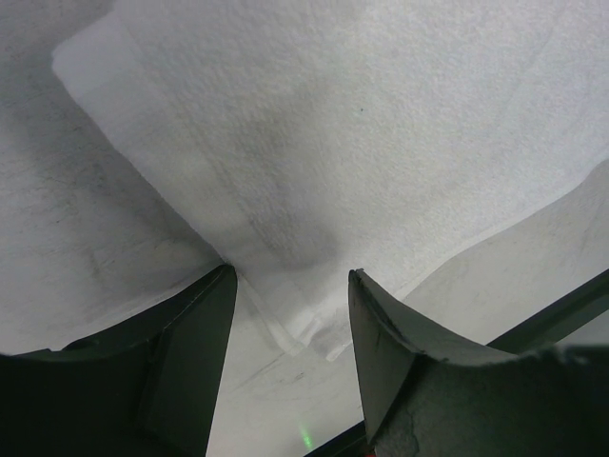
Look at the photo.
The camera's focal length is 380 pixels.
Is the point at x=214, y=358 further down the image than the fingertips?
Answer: Yes.
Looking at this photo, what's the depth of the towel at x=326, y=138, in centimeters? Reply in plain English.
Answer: The distance between the lens and the towel at x=326, y=138 is 12.8 centimeters.
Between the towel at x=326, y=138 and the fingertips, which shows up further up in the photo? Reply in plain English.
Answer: The towel at x=326, y=138 is further up in the photo.
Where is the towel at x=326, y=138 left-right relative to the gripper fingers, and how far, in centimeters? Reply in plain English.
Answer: Laterally, the towel at x=326, y=138 lies away from the gripper tips by 1.3 centimeters to the right.
